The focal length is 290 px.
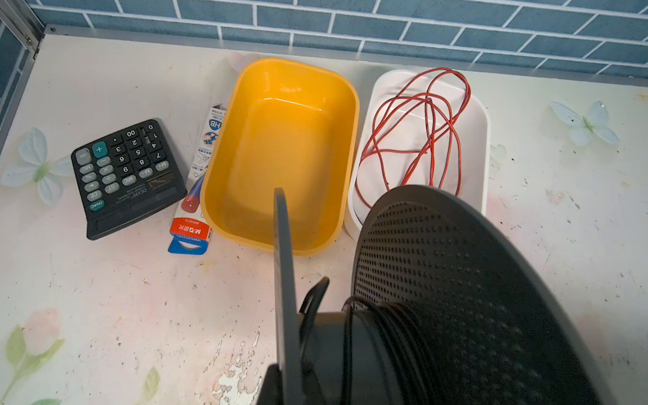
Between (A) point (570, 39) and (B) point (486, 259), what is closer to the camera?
(B) point (486, 259)

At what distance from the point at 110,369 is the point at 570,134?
2.429 feet

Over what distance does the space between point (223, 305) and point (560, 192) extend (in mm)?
522

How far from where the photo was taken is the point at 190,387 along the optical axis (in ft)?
0.981

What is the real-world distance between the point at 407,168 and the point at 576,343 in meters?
0.379

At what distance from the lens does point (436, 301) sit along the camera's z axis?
118mm

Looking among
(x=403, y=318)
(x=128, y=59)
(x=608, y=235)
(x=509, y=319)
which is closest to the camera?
(x=509, y=319)

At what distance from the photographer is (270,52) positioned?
50.0 centimetres

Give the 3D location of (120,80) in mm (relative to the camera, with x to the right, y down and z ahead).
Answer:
(-313, -175, 407)

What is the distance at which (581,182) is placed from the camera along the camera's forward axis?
50.6 centimetres

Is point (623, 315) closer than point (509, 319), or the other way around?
point (509, 319)

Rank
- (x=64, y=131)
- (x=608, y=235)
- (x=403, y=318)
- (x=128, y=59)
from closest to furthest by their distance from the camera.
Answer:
(x=403, y=318)
(x=64, y=131)
(x=128, y=59)
(x=608, y=235)

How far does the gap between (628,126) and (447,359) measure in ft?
2.215

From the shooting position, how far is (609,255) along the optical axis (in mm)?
468

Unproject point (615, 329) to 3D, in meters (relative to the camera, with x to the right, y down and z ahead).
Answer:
(0.380, 0.157, 0.430)

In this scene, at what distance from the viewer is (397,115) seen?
0.469 m

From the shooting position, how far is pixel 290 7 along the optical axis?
1.498 ft

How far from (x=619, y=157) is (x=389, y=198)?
23.00 inches

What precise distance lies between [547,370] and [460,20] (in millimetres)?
551

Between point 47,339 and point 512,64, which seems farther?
point 512,64

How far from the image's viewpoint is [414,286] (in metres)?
0.134

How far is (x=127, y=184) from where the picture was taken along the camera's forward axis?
33.3cm

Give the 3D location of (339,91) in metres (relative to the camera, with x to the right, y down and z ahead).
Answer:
(0.017, -0.143, 0.410)
